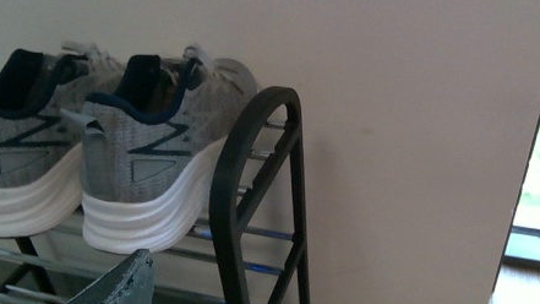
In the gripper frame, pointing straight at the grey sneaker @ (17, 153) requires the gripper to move down.
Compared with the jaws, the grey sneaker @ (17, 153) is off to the left.
